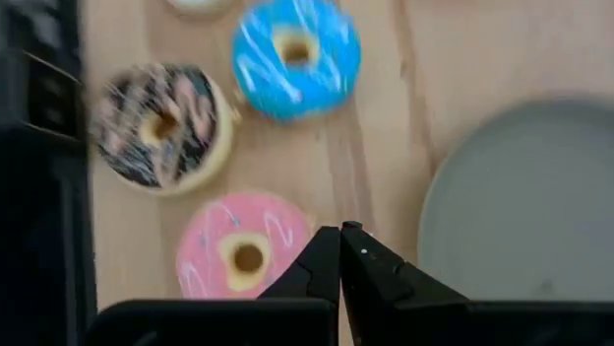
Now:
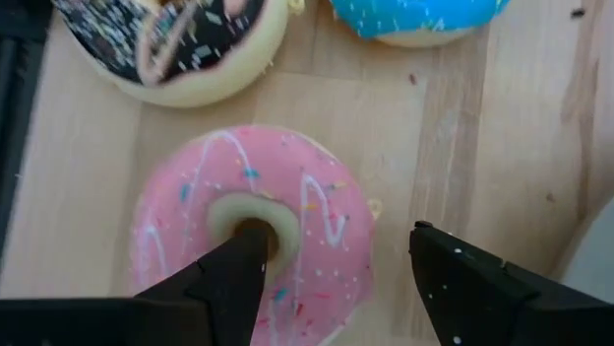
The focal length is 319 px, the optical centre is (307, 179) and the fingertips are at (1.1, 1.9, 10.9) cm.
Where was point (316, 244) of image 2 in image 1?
[279, 248]
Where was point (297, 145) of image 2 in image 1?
[257, 198]
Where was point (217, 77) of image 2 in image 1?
[203, 172]
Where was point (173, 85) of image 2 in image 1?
[180, 183]
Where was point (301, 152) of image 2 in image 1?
[260, 201]
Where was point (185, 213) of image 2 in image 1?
[206, 252]
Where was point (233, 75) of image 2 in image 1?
[211, 168]
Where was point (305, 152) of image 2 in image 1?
[263, 200]
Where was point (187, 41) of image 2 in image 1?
[182, 159]
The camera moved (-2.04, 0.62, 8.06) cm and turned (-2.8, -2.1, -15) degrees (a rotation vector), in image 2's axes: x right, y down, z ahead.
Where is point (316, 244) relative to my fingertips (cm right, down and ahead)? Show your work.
In image 1: (279, 248)
Lens distortion: small
With the camera's turn undone = (279, 248) rotated by (2.8, 2.1, 15) degrees = (276, 224)
Shift in x = 276 − 316 = -40 px
Pixels from centre = 276 − 307 = -31 px
Depth = (focal length × move right − pixels from centre × move ahead) ÷ shift = (319 × (-2.04) − (-31) × 8.06) ÷ (-40) = (-650.76 − (-249.86)) ÷ (-40) = -400.9 ÷ (-40) = 10.0 cm
Right of the camera = (x − centre x) × depth ÷ focal length = (316 − 307) × 10.0 ÷ 319 = 0.3 cm
Down from the camera = (y − centre y) × depth ÷ focal length = (244 − 179) × 10.0 ÷ 319 = 2.0 cm
From the fingertips = (right, down, depth) − fingertips = (0.3, 2.0, 10.0) − (1.1, 1.9, 10.9) = (-0.8, 0.1, -0.9) cm
Between the fingers? yes
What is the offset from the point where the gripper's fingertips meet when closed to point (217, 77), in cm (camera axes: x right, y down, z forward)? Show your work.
In image 1: (203, 172)
Lens distortion: small
With the camera's turn undone = (203, 172) rotated by (2.8, 2.1, 15) degrees = (223, 132)
Shift in y = 132 − 77 = 55 px
Pixels from centre = 132 − 179 = -47 px
Depth = (focal length × move down − pixels from centre × move ahead) ÷ shift = (319 × 0.62 − (-47) × 8.06) ÷ 55 = (197.78 − (-378.82)) ÷ 55 = 576.6 ÷ 55 = 10.5 cm
Right of the camera = (x − centre x) × depth ÷ focal length = (217 − 307) × 10.5 ÷ 319 = -3.0 cm
Down from the camera = (y − centre y) × depth ÷ focal length = (77 − 179) × 10.5 ÷ 319 = -3.4 cm
From the fingertips = (right, down, depth) − fingertips = (-3.0, -3.4, 10.5) − (1.1, 1.9, 10.9) = (-4.1, -5.3, -0.4) cm
Between the fingers? no
